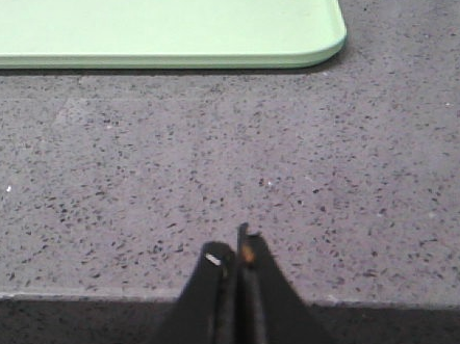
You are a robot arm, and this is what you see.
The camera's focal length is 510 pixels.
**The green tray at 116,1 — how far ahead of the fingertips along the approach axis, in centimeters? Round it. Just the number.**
32

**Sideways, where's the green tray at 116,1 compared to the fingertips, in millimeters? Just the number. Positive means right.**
-93

